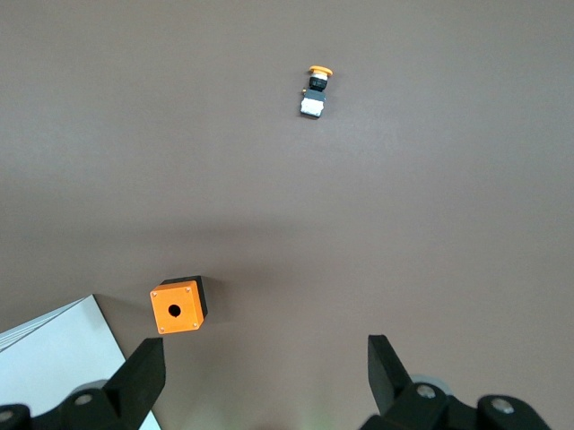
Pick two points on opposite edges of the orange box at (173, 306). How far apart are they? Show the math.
Real size: about 8.7 cm
Edge pixels: (153, 310), (204, 300)
Apparent size = sqrt((204 - 153)^2 + (310 - 300)^2) = 52 px
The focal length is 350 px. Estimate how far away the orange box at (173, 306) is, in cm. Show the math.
Distance from the camera = focal length * real size / apparent size = 350 * 8.7 / 52 = 58.6 cm
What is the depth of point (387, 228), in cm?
62.3
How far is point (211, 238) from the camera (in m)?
0.64
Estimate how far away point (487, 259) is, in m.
0.63
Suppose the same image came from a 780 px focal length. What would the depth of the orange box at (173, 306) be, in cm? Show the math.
Distance from the camera = focal length * real size / apparent size = 780 * 8.7 / 52 = 130.5 cm
